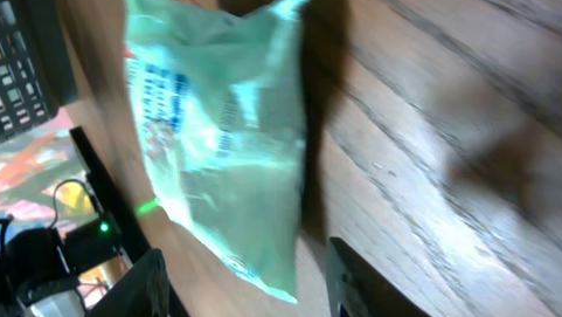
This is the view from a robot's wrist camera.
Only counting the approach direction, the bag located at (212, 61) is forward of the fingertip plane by 3.9 centimeters.
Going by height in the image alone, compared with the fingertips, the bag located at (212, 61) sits higher.
